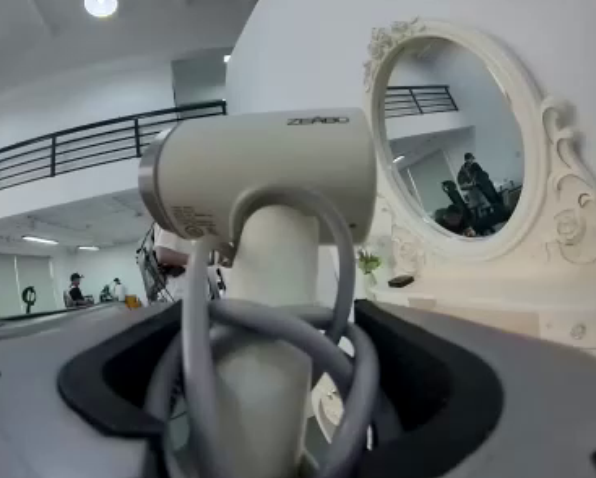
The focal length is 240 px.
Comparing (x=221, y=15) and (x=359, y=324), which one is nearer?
(x=359, y=324)

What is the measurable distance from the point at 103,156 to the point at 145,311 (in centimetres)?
456.4

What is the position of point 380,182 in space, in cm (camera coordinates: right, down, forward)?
(29.2, -18.7, 82.6)

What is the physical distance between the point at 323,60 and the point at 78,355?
117.9cm

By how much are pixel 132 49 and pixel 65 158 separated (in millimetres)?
2354

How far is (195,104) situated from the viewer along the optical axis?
368.3 cm

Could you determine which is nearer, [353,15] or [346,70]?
[353,15]

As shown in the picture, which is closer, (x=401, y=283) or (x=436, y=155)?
(x=436, y=155)

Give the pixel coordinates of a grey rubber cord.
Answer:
(351, 418)

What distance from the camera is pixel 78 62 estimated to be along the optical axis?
8.809 ft

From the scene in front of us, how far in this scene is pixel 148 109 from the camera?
11.427 ft

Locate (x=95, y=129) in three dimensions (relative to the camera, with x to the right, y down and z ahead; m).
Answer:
(-3.456, -1.715, 3.050)

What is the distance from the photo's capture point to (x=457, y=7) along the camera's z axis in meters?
0.350

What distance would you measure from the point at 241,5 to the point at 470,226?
553.8 cm

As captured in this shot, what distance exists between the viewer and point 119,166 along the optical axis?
312.4cm

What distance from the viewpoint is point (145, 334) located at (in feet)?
0.242

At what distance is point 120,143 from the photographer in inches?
126.98

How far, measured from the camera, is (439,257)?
709 millimetres
